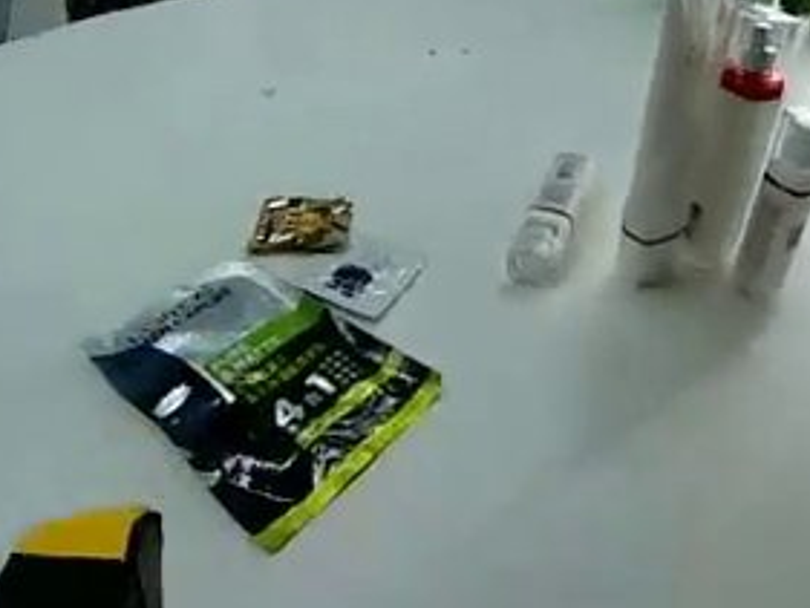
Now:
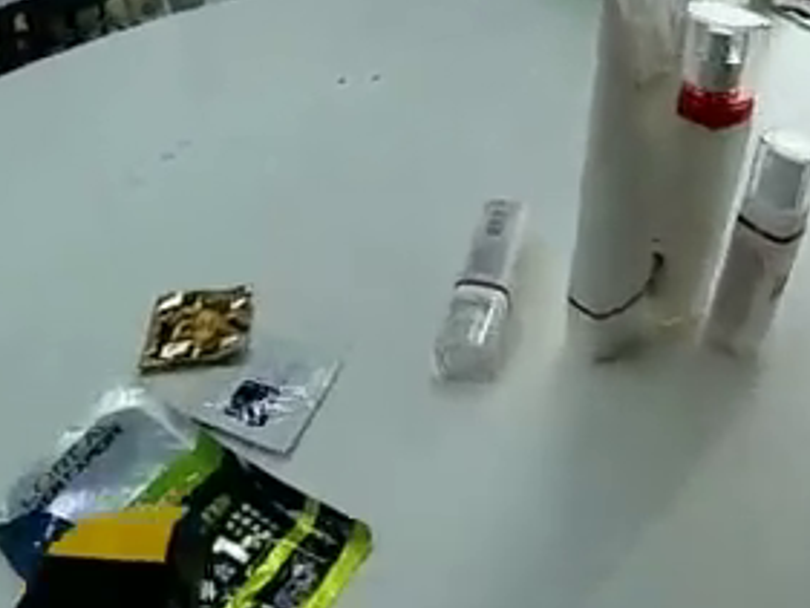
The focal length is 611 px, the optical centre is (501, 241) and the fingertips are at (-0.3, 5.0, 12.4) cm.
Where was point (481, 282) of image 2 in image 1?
[551, 209]
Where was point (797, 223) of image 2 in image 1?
out of view
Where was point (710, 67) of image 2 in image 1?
[751, 54]
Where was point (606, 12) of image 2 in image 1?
[670, 7]
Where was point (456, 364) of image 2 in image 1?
[526, 268]
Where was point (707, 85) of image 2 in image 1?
[747, 67]
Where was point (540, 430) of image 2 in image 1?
[590, 330]
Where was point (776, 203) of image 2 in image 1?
[796, 163]
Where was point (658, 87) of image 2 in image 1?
[707, 71]
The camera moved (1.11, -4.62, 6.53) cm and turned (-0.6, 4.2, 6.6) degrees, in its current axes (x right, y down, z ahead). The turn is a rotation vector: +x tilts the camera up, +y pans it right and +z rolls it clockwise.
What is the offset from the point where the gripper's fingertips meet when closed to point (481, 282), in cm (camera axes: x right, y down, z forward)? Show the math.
In image 1: (551, 209)
Lens distortion: small
With the camera's turn undone = (551, 209) rotated by (0.6, -4.2, -6.6) degrees = (502, 200)
Parallax in y = 200 - 282 = -82 px
Pixels from centre = 200 - 241 = -41 px
Depth = (focal length * move down - pixels from centre * move ahead) / parallax = (611 * (-4.62) - (-41) * 6.53) / (-82) = (-2822.82 - (-267.73)) / (-82) = -2555.09 / (-82) = 31.2 cm
Right of the camera = (x - centre x) * depth / focal length = (481 - 501) * 31.2 / 611 = -1.0 cm
Down from the camera = (y - centre y) * depth / focal length = (282 - 241) * 31.2 / 611 = 2.1 cm
Offset = (right, down, depth) - fingertips = (-1.0, 2.1, 31.2) - (-0.3, 5.0, 12.4) = (-0.7, -2.9, 18.8) cm
Would closing now pinch that exact spot? no
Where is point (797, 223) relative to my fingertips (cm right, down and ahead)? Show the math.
In image 1: out of view, so can't triangulate
Depth ~ 25.0 cm
Right of the camera ~ 13.2 cm
Down from the camera ~ -0.8 cm
Offset = (right, down, depth) - fingertips = (13.2, -0.8, 25.0) - (-0.3, 5.0, 12.4) = (13.5, -5.8, 12.6) cm
Would closing now pinch that exact spot? no
